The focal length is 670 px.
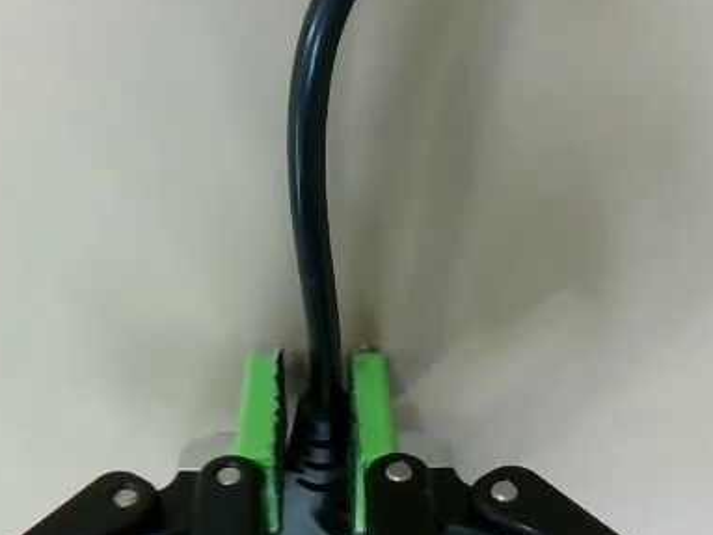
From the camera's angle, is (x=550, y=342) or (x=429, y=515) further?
(x=550, y=342)

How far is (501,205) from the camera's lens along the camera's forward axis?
5.56 inches

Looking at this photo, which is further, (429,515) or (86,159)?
(86,159)

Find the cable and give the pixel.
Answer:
[311, 181]

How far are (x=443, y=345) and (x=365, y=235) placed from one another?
0.033 m

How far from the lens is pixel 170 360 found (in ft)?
0.540

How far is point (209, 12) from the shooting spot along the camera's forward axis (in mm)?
129

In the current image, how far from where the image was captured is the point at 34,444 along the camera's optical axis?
0.601 feet

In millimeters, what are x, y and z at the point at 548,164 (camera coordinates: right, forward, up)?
(40, 137, 21)

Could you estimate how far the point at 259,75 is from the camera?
0.133 meters

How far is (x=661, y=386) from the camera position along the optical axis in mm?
158

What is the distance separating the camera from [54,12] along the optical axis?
130mm

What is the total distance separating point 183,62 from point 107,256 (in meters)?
0.051

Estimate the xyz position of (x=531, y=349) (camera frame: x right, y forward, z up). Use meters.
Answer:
(0.041, 0.155, -0.020)

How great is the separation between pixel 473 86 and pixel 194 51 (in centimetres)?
5.8

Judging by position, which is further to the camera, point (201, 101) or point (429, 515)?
point (201, 101)

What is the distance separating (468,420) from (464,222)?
53 mm

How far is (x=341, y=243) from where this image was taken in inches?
5.82
